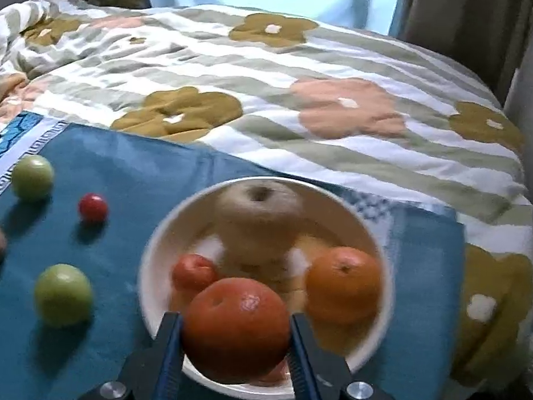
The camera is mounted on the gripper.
Down or up in the picture: which way must the small red fruit @ (93,207) go to end up at the cream bowl @ (149,302)?
Options: up | down
down

Looking at the orange fruit @ (344,283), would the smaller tangerine @ (237,328) have to come closer to the camera or go farther from it to end up there?
Options: farther | closer
farther

With respect to the image's vertical axis, is the smaller tangerine @ (237,328) displaced down or up from the pale apple @ (260,211)?
Options: up | down
down

Compared with the smaller tangerine @ (237,328), which side is the small red fruit @ (93,207) on in the image, left or right?
Options: right | left
left

